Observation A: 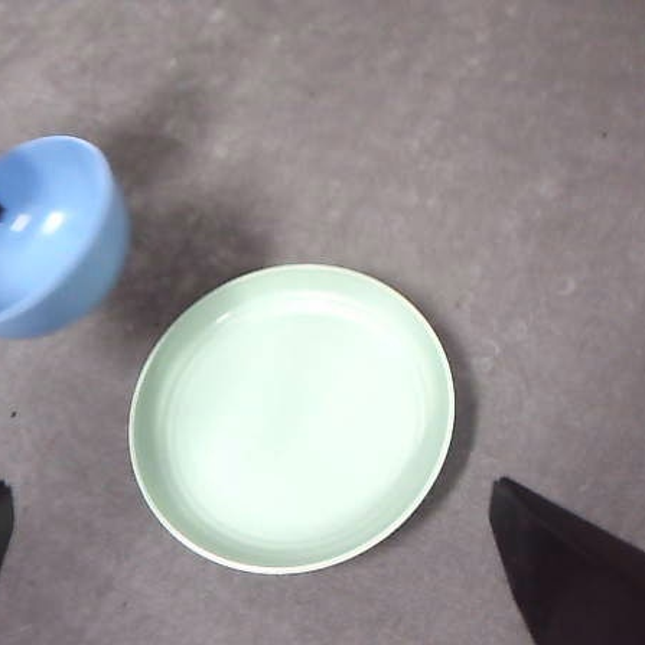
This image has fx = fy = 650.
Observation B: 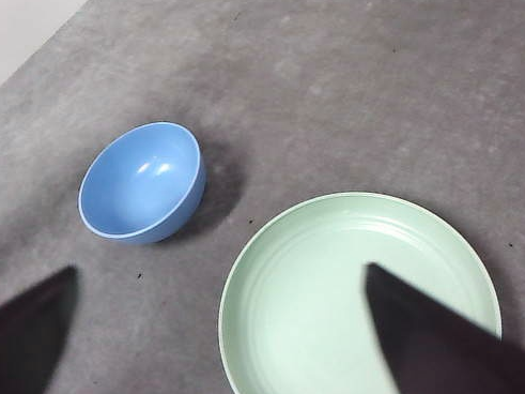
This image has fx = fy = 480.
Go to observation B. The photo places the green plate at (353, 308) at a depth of 375 millimeters.
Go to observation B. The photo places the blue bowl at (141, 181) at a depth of 528 millimeters.
